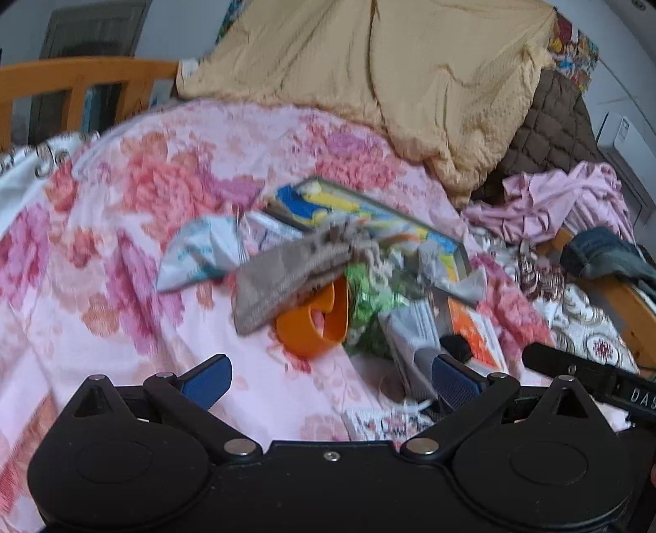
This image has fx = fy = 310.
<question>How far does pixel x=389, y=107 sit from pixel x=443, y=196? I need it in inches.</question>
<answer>14 inches</answer>
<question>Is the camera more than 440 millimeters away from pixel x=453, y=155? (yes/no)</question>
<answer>Yes</answer>
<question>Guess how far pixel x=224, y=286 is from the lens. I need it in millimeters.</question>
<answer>265 millimeters</answer>
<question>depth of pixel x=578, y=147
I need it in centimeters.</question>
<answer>81 centimeters</answer>
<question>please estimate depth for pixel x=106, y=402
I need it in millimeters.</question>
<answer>70 millimeters</answer>
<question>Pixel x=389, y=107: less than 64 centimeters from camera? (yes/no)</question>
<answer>No</answer>
